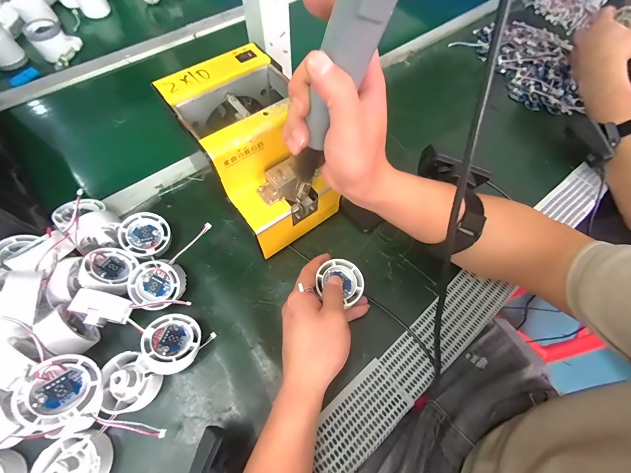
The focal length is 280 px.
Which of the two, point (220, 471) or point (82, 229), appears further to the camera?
point (82, 229)

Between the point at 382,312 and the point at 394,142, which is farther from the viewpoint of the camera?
the point at 394,142

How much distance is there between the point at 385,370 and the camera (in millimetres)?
298

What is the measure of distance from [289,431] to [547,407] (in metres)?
0.266

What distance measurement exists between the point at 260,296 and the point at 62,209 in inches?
10.78

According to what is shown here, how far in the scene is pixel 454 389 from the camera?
0.450 m

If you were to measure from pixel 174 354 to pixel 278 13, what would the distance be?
401mm

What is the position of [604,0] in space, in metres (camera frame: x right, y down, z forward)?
(0.657, -0.537, 0.631)

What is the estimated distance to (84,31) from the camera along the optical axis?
0.630m

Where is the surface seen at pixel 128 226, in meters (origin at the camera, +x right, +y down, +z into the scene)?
(-0.224, -0.012, 0.334)

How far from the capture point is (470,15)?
63.5 centimetres

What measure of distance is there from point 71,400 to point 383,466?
0.401 m

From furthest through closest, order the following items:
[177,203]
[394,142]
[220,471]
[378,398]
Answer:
[394,142], [177,203], [378,398], [220,471]

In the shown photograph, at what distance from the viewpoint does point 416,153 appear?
1.464 feet

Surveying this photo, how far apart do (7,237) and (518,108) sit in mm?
792

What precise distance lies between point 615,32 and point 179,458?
80.5cm

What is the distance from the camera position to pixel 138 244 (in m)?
0.332

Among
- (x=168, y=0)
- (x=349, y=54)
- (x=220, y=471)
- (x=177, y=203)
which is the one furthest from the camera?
(x=168, y=0)

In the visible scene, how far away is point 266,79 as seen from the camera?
0.322 meters

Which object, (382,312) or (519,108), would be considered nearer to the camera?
(382,312)

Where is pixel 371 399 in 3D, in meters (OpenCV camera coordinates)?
(0.059, 0.171, 0.290)

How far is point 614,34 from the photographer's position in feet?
1.387

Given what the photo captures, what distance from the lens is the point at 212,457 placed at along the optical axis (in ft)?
0.727
